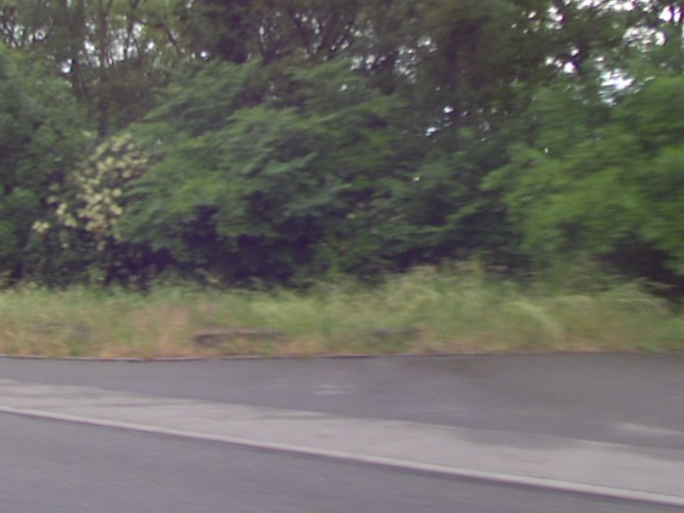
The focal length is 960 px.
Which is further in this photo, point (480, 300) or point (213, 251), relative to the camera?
point (213, 251)

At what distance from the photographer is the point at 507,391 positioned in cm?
1017

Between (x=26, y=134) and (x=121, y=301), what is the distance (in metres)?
5.99

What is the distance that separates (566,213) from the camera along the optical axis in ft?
50.4

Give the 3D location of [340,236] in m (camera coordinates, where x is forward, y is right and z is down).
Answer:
(19.49, -0.08, -0.39)

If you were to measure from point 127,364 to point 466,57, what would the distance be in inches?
419

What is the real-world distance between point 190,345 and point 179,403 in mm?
4381

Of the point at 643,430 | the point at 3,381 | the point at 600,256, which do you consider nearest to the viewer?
the point at 643,430

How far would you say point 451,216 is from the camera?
19.8 metres

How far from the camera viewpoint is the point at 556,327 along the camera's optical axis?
1412 cm

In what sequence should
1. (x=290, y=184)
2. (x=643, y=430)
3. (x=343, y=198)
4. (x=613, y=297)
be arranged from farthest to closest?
1. (x=343, y=198)
2. (x=290, y=184)
3. (x=613, y=297)
4. (x=643, y=430)

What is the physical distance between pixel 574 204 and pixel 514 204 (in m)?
1.40

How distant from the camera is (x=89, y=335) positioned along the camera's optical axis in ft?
47.1

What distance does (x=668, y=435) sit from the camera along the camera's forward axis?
7.84m

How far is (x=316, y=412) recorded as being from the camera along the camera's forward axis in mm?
9165

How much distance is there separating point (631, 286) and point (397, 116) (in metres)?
9.46

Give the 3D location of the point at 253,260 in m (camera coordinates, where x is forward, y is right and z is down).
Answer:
(19.62, -1.82, 0.08)

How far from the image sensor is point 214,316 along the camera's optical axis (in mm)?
14956

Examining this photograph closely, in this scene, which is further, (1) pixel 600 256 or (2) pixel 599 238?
(2) pixel 599 238

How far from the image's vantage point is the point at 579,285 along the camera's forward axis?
16.0 m

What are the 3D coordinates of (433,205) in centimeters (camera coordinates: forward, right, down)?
(1991, 175, -100)

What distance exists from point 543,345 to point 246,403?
18.6 feet
